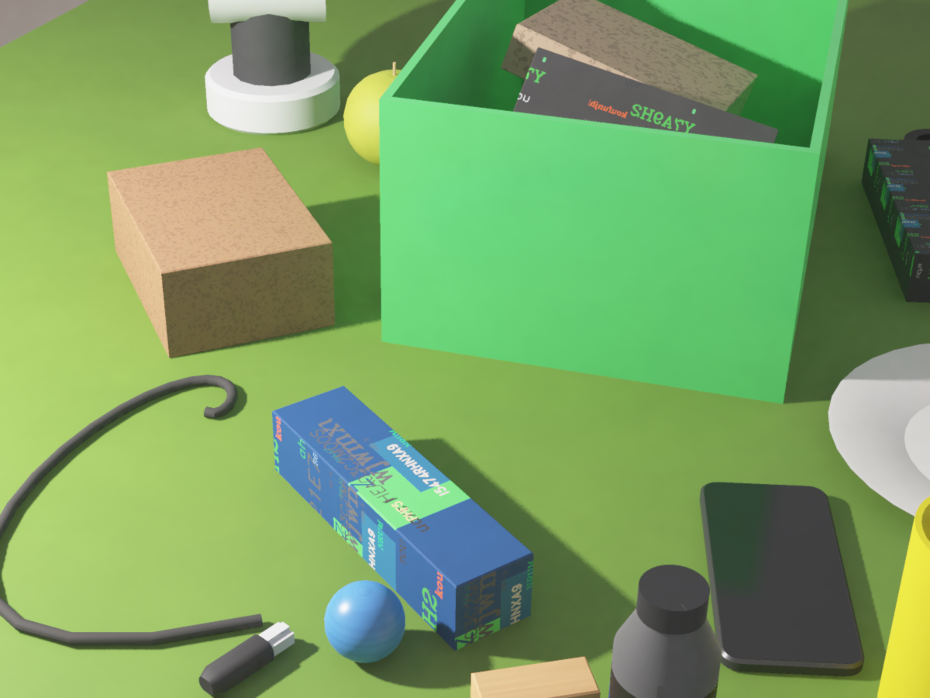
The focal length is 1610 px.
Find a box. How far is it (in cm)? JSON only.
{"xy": [221, 251], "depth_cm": 102.1}
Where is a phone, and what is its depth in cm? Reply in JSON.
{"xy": [778, 581], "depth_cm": 84.3}
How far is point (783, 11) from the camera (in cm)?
125.4
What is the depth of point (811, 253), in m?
1.165
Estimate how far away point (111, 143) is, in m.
1.302
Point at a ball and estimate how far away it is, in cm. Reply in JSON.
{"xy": [365, 621], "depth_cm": 77.4}
